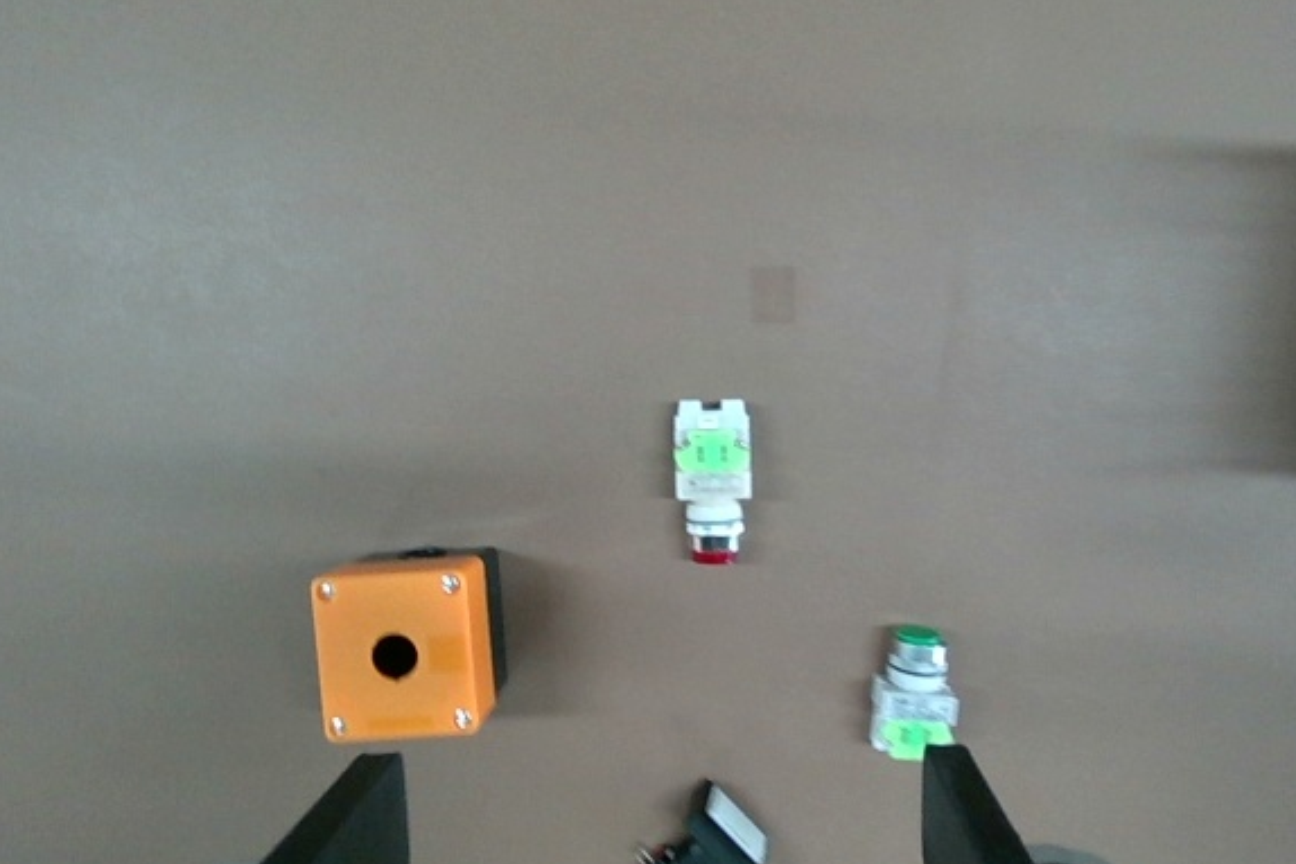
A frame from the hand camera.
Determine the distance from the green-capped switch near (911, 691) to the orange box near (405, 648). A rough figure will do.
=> Approx. 25 centimetres.
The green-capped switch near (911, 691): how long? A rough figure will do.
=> Approx. 7 centimetres.
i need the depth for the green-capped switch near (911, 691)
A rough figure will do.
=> Approx. 44 centimetres.
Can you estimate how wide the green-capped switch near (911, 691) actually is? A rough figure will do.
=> Approx. 4 centimetres.
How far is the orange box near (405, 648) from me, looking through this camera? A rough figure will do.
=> Approx. 42 centimetres.
